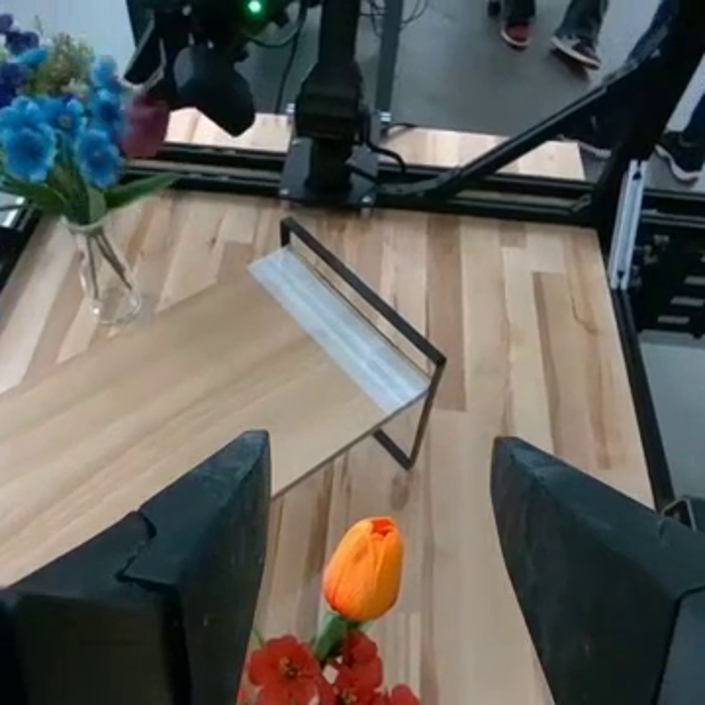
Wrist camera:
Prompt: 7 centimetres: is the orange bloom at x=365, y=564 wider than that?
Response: No.

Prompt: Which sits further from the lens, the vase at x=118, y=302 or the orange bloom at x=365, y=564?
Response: The vase.

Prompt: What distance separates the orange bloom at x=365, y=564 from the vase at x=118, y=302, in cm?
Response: Roughly 53.7 centimetres.

